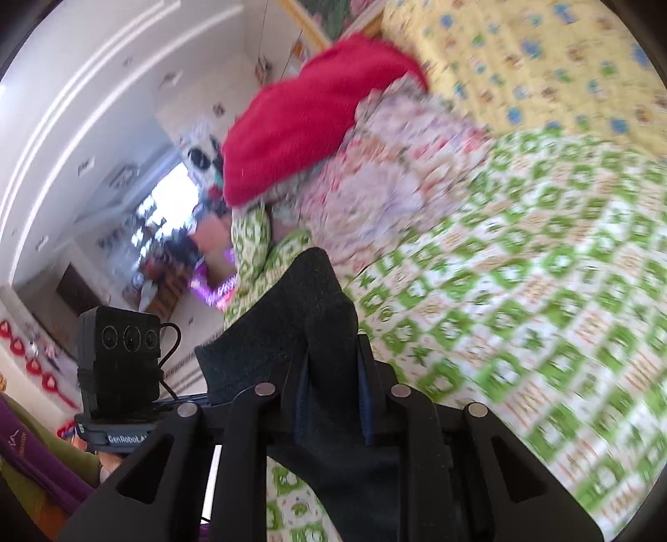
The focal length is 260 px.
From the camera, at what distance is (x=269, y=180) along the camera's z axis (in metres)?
0.463

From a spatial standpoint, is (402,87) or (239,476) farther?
(402,87)

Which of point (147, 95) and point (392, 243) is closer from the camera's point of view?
point (392, 243)

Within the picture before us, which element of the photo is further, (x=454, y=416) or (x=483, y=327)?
(x=483, y=327)

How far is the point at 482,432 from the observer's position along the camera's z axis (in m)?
0.055

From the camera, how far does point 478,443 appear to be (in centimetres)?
5.2

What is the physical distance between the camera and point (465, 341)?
0.756 ft

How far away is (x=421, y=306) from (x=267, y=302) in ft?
0.717

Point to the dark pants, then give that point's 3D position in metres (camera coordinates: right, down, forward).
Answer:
(300, 317), at (-0.015, 0.021, 0.123)

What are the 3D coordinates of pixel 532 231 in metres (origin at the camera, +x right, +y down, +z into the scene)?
(0.253, -0.054, 0.246)

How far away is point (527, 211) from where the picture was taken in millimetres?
270

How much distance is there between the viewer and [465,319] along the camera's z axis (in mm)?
247

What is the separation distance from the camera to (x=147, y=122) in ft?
8.020

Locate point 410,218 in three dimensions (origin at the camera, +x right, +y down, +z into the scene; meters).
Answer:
(0.133, -0.094, 0.407)

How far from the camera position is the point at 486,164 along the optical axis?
350 millimetres

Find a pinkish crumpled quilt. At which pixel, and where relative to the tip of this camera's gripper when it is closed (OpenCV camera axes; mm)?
(396,159), offset (113, -239, 278)

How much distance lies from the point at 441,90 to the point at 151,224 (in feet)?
15.852

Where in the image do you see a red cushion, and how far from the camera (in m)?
[309,113], 0.429 m

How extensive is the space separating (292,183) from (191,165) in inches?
99.67

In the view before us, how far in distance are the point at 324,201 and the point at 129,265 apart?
4.925m
